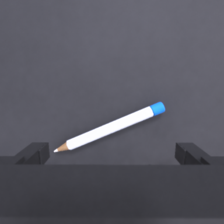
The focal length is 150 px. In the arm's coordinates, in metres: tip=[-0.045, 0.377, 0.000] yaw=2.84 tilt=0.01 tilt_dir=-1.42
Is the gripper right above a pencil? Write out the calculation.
Pencil: pixel (113, 126)
Where the gripper would land: (112, 137)
Error right in the image ≈ 0.001 m
Error up in the image ≈ 0.014 m
Image right, in the arm's axes = (cos(yaw), sin(yaw)) = (cos(2.84), sin(2.84)) = (-0.955, 0.297)
Image up, in the arm's axes = (-sin(yaw), cos(yaw)) = (-0.297, -0.955)
Move = error right × image right + error up × image up = 0.001 × (-0.955, 0.297) + 0.014 × (-0.297, -0.955) = (-0.005, -0.013) m
New position = tip + move = (-0.045, 0.377) + (-0.005, -0.013) = (-0.050, 0.364) m
Length of the move = √((-0.005)² + (-0.013)²) = 0.014 m
Lined up (within 0.02 m)? 0.014 < 0.02, so yes
